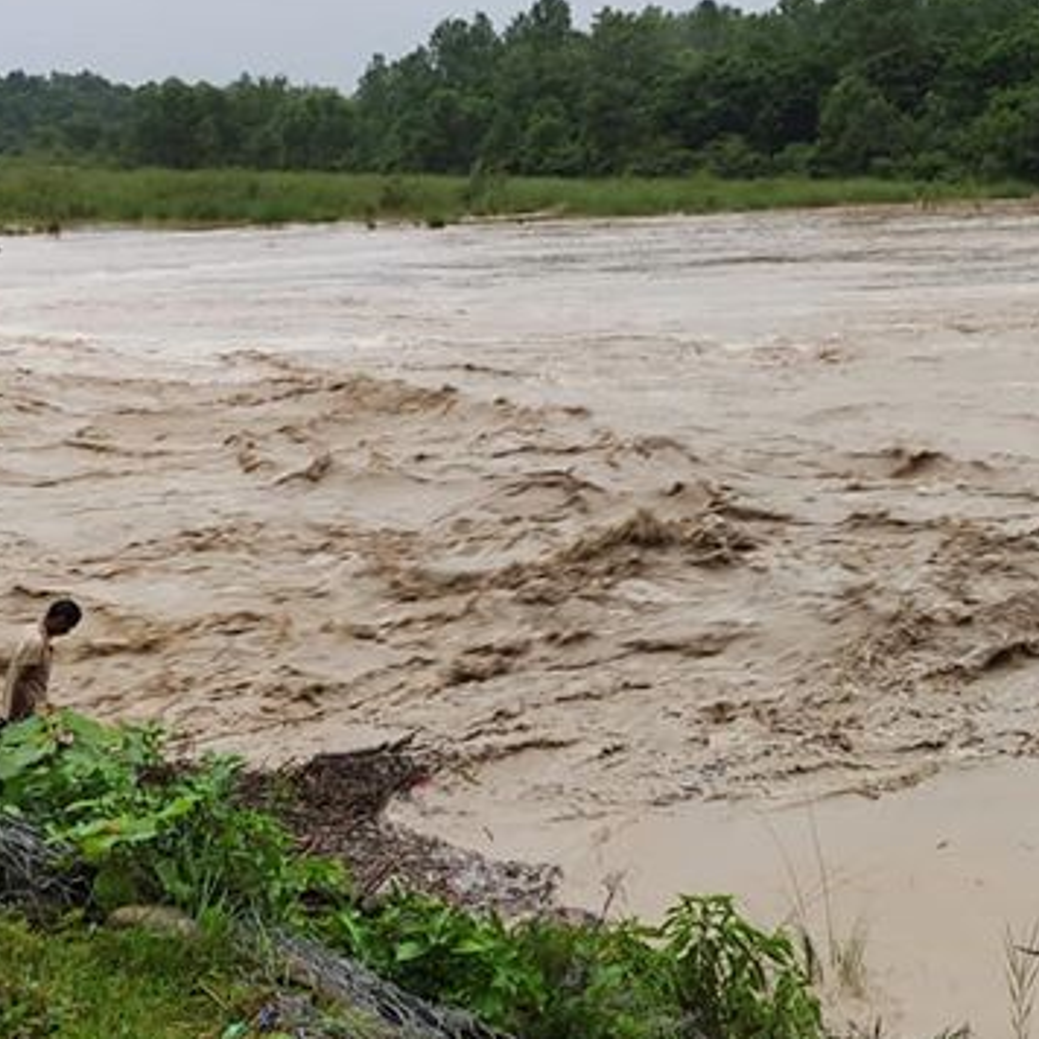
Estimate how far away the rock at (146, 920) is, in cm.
393.9
